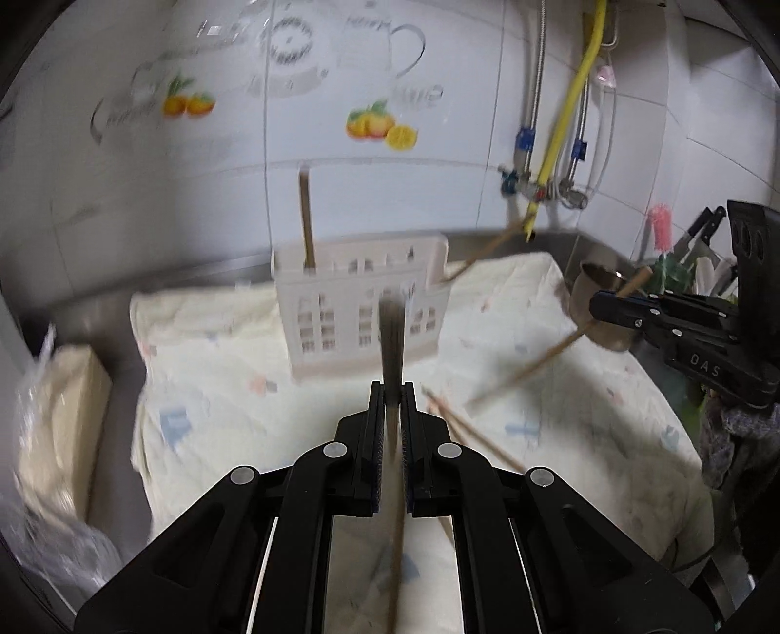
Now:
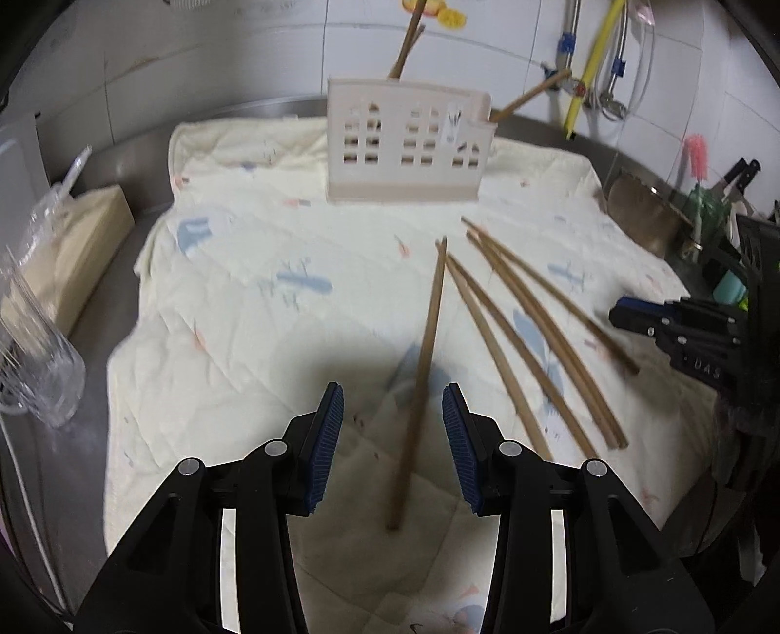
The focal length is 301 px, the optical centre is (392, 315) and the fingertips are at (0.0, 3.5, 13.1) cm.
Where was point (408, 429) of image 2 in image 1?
[390, 605]
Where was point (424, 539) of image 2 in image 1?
out of view
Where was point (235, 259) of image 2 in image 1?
[221, 462]
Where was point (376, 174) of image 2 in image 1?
[335, 356]
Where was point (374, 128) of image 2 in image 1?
[328, 319]
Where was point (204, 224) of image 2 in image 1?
[183, 415]
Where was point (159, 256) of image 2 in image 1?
[152, 454]
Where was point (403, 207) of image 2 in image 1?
[365, 380]
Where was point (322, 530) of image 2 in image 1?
out of view
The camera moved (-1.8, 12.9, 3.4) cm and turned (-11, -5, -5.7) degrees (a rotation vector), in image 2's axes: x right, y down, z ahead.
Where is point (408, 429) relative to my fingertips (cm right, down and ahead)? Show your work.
Match in image 1: (390, 605)
Lens distortion: too large to triangulate
Estimated depth: about 15.7 cm
Right of the camera: about 0.9 cm
Down from the camera: about 6.3 cm
Offset = (right, down, depth) - fingertips = (0.9, 6.3, 15.7) - (0.0, 3.5, 13.1) = (0.9, 2.8, 2.6) cm
If I closed now, would that point be between the fingertips? no
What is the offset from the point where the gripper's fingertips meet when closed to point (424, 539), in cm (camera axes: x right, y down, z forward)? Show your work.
Match in image 1: out of view, so can't triangulate
Estimated depth: about 11.6 cm
Right of the camera: about 1.6 cm
Down from the camera: about 10.9 cm
Offset = (right, down, depth) - fingertips = (1.6, 10.9, 11.6) - (0.0, 3.5, 13.1) = (1.6, 7.4, -1.5) cm
If I closed now, would that point be between the fingertips? no
